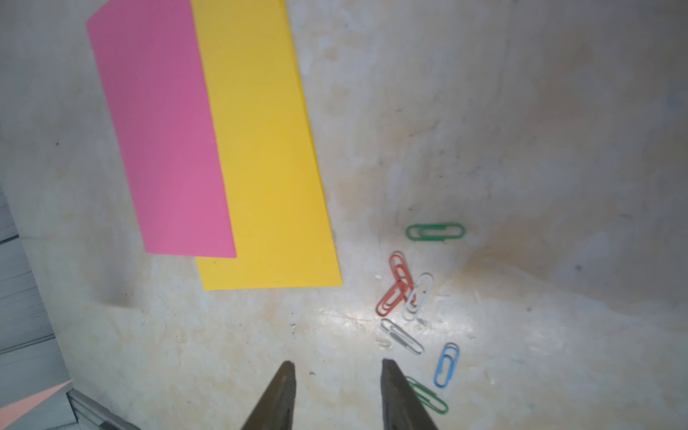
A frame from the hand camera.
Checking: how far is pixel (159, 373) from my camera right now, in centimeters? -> The depth is 31.1 cm.
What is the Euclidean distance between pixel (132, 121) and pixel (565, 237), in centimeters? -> approx 32.2 cm
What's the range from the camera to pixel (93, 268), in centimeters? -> Roughly 33.8 cm.
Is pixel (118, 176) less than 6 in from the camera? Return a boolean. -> False
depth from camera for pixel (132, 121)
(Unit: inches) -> I'd say 8.7 in.
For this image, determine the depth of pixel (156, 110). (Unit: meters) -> 0.201 m.
